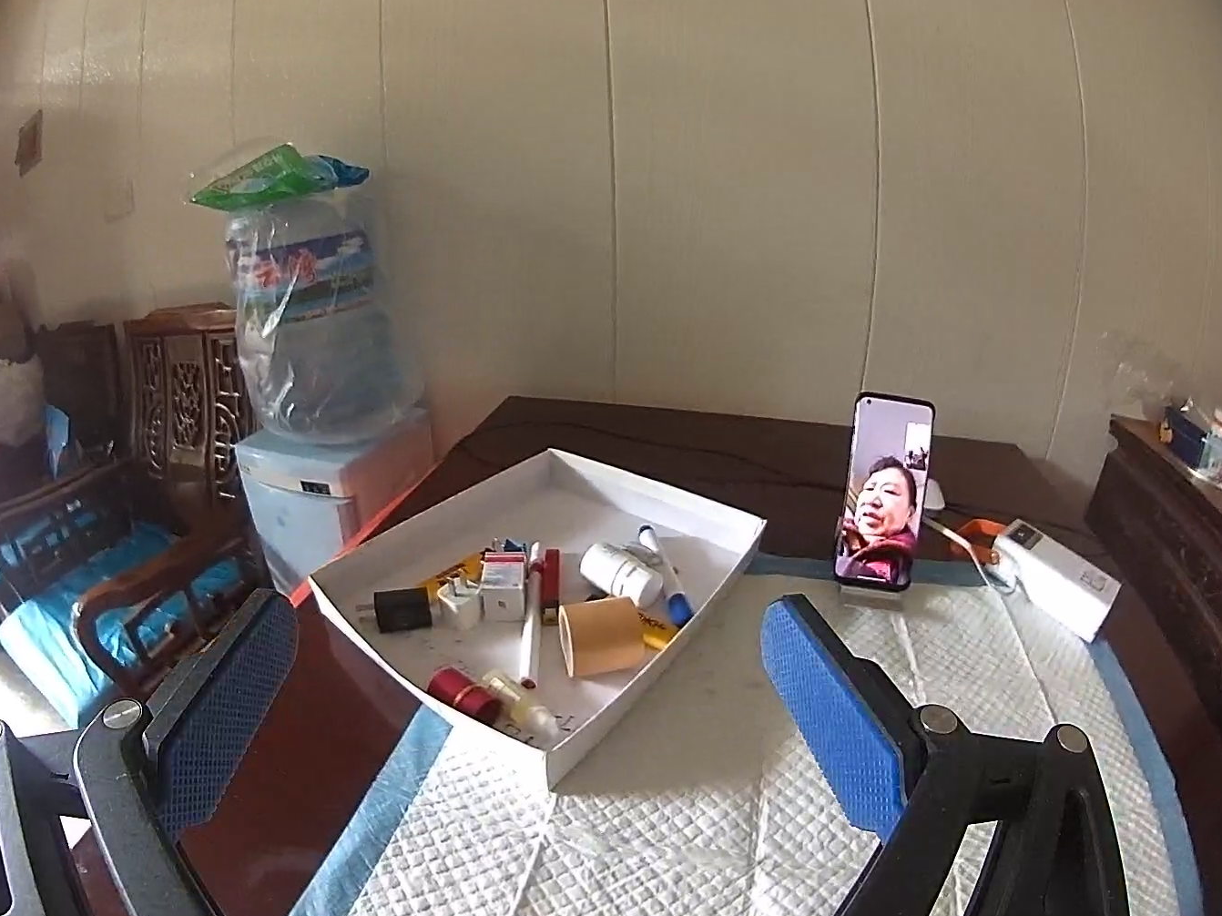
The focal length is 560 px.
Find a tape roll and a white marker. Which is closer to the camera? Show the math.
Tape roll: pixel (598, 630), depth ~ 34.2 cm
White marker: pixel (674, 589), depth ~ 42.2 cm
Compare the depths: 34.2 < 42.2
Answer: tape roll
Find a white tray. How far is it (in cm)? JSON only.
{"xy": [568, 503], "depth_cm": 57.6}
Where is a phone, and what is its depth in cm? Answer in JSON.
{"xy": [877, 535], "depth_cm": 39.5}
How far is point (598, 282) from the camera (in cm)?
81.7
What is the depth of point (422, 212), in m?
0.861
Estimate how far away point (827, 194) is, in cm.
64.5
